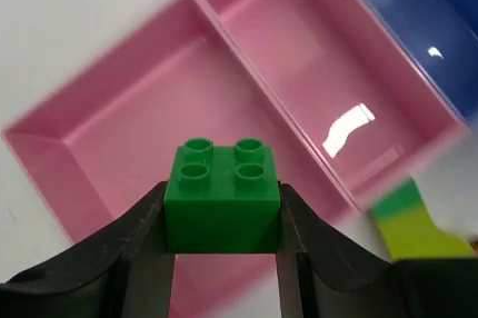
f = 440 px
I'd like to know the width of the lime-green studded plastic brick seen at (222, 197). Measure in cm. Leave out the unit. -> 3.2
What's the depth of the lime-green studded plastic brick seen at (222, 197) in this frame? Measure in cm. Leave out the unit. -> 11.9
